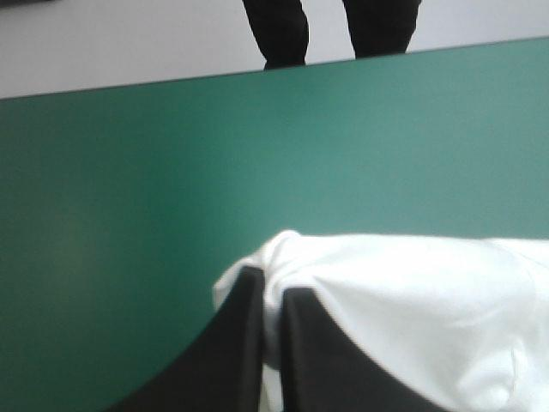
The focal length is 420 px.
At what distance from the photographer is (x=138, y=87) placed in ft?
1.20

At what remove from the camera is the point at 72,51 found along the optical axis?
1.66 meters

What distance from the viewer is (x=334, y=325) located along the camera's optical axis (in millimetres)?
85

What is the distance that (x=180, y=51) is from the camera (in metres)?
1.63

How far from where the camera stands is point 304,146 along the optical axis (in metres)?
0.32

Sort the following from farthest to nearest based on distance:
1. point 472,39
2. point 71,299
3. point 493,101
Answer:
point 472,39
point 493,101
point 71,299

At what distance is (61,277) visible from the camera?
275 millimetres

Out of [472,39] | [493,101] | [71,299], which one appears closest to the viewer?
[71,299]

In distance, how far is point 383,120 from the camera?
0.33 m

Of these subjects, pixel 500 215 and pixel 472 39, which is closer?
pixel 500 215

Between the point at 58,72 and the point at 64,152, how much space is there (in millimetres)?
1472

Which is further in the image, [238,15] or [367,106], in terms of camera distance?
[238,15]

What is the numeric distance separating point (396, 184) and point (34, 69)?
5.566 feet

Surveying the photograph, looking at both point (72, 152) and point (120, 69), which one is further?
point (120, 69)

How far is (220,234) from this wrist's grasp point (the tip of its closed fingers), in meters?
0.17

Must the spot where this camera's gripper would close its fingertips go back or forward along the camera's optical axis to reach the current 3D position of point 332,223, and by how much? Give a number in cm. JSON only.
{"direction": "forward", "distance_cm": 16.6}

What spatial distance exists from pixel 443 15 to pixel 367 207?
4.916ft

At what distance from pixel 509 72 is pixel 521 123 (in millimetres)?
52

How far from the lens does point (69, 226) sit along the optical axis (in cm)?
29.5

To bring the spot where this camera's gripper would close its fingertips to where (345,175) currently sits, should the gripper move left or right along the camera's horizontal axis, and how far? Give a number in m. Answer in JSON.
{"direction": "right", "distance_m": 0.052}

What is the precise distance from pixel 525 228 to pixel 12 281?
1.087ft

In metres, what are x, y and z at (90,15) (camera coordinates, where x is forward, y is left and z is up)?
(1.770, 0.745, 0.703)

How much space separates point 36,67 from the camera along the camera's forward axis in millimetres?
1618

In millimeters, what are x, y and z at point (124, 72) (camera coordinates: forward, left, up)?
(1589, 544, 419)

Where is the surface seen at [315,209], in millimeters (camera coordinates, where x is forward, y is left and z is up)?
(292, -31, -17)

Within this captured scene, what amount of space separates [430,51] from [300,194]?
0.18 meters

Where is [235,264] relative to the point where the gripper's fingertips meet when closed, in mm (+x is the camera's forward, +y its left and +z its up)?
(151, 24, -20)
